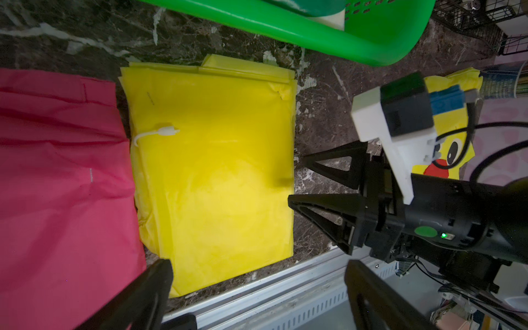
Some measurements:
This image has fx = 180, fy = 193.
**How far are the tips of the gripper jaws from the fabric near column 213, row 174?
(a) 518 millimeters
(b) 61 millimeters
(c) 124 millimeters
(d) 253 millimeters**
c

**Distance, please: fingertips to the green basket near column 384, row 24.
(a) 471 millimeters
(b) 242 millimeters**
b

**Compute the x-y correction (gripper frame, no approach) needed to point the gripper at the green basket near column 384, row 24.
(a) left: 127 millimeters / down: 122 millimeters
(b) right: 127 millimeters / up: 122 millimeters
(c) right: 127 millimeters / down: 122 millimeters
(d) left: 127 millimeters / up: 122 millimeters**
b

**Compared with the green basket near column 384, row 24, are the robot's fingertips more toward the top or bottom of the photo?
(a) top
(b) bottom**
b

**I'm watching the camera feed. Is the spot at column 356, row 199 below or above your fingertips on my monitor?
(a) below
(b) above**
b

